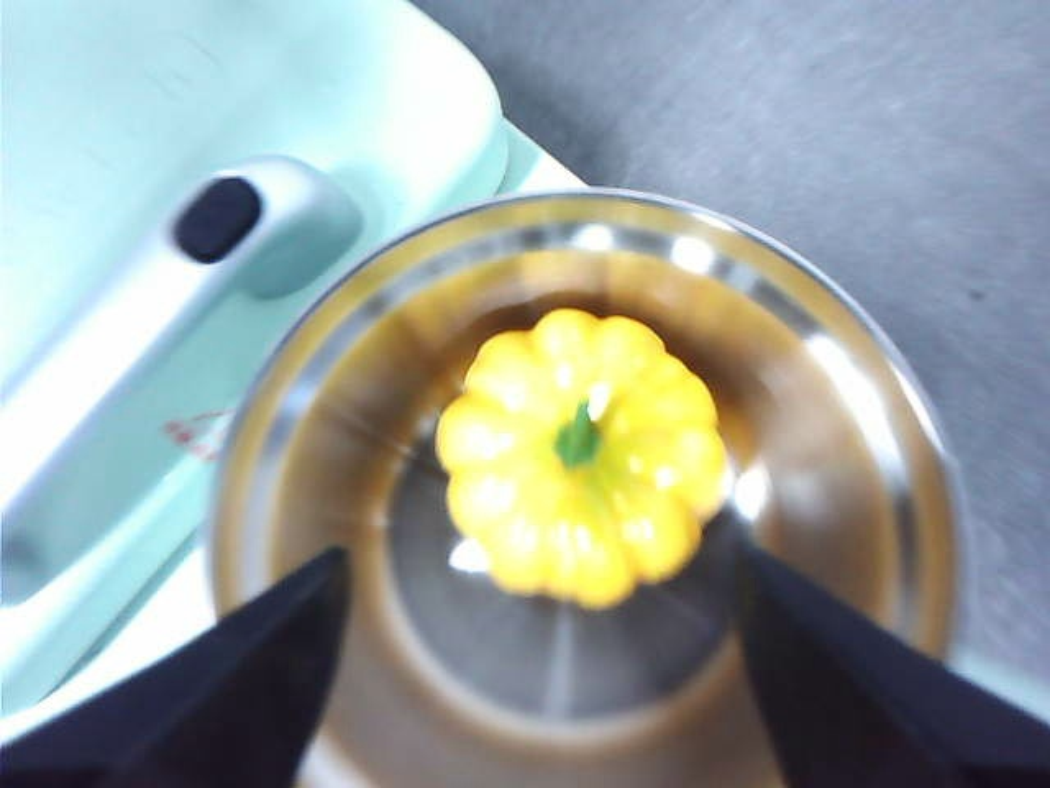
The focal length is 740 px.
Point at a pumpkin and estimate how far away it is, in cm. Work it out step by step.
Pixel: (584, 453)
Edges: (452, 521), (708, 393)
Span in pixels = sqrt((708 - 452)^2 + (521 - 393)^2) = 286 px
Real span: about 7.4 cm
Depth = focal length * real span / span in pixels = 740 * 7.4 / 286 = 19.1 cm
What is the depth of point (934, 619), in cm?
14.5
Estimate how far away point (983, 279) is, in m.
0.297
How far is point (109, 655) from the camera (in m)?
0.229
